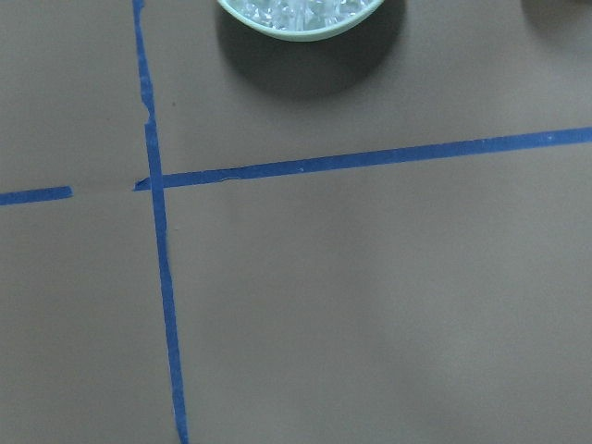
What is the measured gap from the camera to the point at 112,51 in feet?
1.07

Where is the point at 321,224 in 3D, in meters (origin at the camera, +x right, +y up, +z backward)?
(0.018, -0.003, -0.313)

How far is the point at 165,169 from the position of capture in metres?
0.33

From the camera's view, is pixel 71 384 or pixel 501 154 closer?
pixel 501 154

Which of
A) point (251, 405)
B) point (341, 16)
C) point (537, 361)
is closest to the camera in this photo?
point (341, 16)

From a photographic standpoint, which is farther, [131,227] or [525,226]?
[131,227]

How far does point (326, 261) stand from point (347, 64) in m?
0.14

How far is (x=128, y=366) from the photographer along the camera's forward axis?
34.1 cm

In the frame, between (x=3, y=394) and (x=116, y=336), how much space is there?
118 mm

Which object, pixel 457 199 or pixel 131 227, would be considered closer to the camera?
pixel 457 199

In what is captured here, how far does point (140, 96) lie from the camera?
0.33 meters

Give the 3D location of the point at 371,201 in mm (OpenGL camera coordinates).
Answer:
(53, 14, -307)

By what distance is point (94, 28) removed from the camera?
12.90 inches

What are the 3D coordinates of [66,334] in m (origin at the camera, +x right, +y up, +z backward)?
(-0.187, -0.092, -0.346)

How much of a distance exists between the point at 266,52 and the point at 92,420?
322 millimetres

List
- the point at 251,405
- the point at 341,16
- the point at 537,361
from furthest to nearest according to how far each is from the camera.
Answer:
the point at 251,405 > the point at 537,361 > the point at 341,16

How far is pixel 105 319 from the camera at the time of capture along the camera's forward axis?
341mm

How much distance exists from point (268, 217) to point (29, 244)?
0.655ft

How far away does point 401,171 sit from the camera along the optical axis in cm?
30.3

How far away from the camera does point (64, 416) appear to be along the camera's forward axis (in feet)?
1.15

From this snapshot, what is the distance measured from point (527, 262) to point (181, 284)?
0.25 meters

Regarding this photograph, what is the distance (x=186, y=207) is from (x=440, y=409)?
23.9 centimetres

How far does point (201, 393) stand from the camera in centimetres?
33.4
